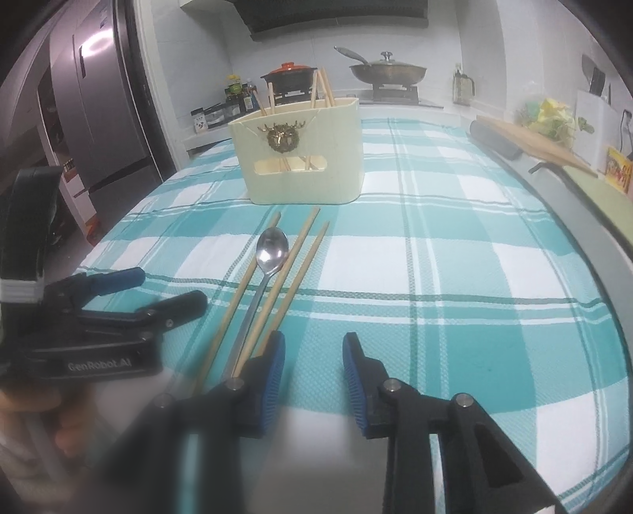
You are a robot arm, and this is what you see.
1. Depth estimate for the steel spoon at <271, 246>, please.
22.1 centimeters
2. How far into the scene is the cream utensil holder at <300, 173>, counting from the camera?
27.5 centimeters
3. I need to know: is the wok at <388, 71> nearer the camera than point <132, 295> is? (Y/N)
N
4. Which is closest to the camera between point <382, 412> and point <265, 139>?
Point <382, 412>
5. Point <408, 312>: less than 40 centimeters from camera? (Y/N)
Y
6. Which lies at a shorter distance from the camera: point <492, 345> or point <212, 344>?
Point <492, 345>
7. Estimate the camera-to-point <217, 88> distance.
87.8 centimeters
